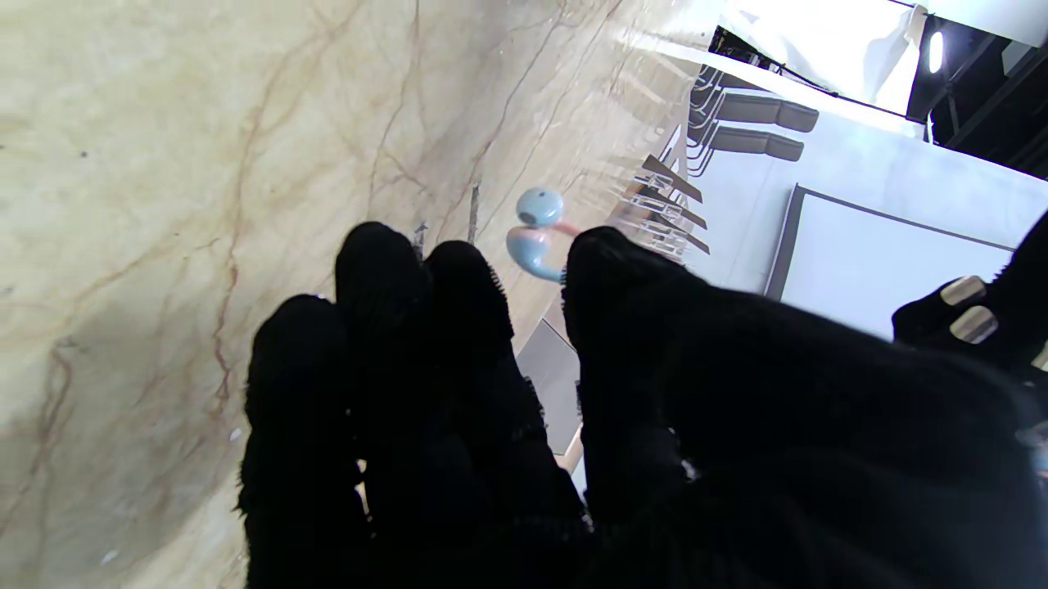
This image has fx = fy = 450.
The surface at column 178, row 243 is zero centimetres above the table.
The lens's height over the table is twelve centimetres.
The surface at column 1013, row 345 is twenty-four centimetres above the table.
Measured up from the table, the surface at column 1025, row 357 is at twenty-five centimetres.
